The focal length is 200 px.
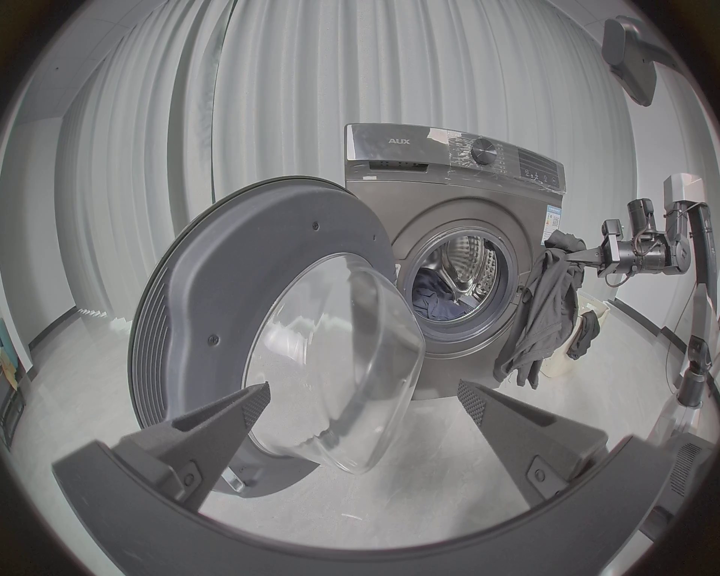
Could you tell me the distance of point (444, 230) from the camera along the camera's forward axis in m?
0.41

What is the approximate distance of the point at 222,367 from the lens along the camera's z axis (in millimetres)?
117

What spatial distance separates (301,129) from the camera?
694 mm

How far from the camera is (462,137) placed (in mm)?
319

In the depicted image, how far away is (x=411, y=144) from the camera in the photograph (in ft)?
1.07

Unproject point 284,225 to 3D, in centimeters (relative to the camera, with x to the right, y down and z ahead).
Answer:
(-6.0, -4.9, 14.6)

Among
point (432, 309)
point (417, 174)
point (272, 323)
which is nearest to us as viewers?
point (272, 323)

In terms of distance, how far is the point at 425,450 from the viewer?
47.7 centimetres

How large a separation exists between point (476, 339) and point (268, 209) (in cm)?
62.4

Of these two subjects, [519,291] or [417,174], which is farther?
[519,291]

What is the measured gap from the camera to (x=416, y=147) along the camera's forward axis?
328mm

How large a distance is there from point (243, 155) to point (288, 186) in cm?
91.3

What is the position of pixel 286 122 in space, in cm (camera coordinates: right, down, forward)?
(-32.6, -73.5, 67.2)

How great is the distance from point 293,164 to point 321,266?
82.0 cm

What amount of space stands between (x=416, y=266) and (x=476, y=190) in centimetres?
22.0

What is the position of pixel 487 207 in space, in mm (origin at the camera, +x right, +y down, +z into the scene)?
(296, -186, 379)

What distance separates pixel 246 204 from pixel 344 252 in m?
0.13

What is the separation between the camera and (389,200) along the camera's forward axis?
1.247ft

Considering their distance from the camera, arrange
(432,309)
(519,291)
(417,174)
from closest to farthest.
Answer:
1. (417,174)
2. (519,291)
3. (432,309)

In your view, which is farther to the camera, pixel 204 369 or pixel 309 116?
pixel 309 116

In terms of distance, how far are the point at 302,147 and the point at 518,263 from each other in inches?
36.66

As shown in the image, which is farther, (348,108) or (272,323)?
(348,108)

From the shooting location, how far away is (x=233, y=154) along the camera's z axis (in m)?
0.71
